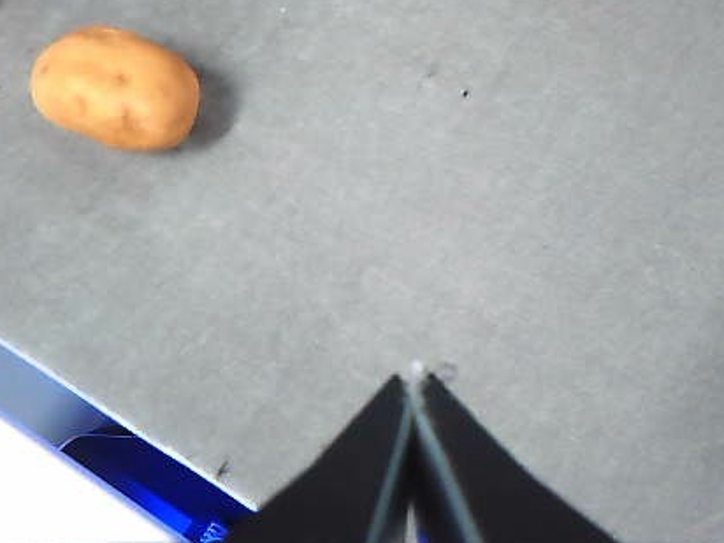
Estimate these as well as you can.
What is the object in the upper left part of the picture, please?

A potato.

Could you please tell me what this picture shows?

The picture shows a potato lying on a grey surface, with the dark tips of a gripper reaching in from the bottom edge.

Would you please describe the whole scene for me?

A plain grey surface with a few small dark marks fills most of the view, and a yellowish-brown potato rests on it at the upper left. Dark gripper fingers come in from the bottom edge. In the lower left corner, past the edge of the surface, there are bright blue and white areas.

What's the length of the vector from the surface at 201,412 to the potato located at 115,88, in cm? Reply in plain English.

They're about 17.3 centimeters apart.

